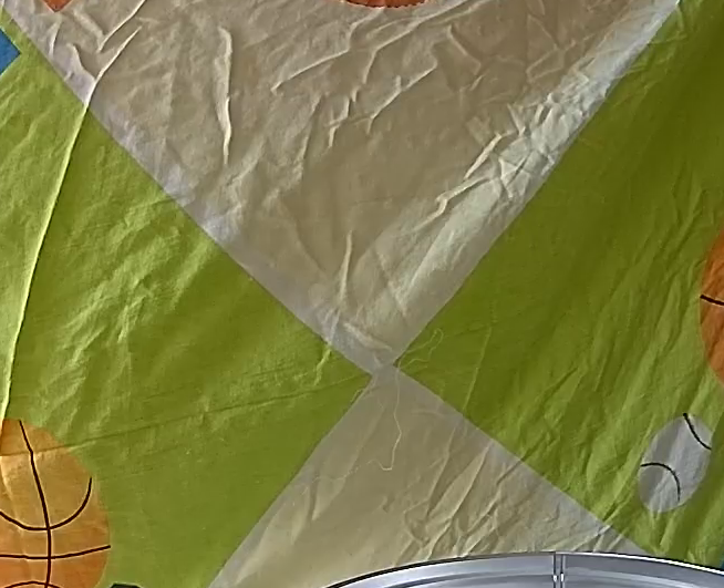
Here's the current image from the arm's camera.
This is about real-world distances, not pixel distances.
The direct distance between the spot at 700,29 and the spot at 561,462 works out to 34.0 centimeters.
Seen from the camera, the spot at 216,496 lies at a depth of 40.8 centimeters.
The camera sees the spot at 509,185 at a depth of 41.5 centimeters.
In camera coordinates, the spot at 255,493 has a depth of 41.4 centimeters.
The spot at 255,493 lies at a distance from the spot at 670,174 of about 36.3 centimeters.
The spot at 216,496 lies at a distance from the spot at 476,69 of about 31.7 centimeters.
Along the camera's viewing axis, the spot at 670,174 is 45.4 centimeters out.
The spot at 700,29 sits 43.9 centimeters from the camera.
